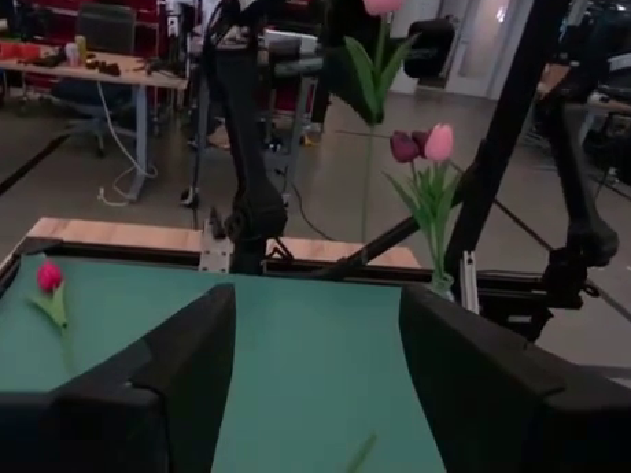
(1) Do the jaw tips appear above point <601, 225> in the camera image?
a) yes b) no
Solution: b) no
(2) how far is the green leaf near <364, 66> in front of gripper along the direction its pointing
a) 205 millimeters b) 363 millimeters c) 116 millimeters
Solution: b) 363 millimeters
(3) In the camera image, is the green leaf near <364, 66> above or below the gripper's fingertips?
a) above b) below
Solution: a) above
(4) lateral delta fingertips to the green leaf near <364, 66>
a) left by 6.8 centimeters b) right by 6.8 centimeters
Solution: b) right by 6.8 centimeters
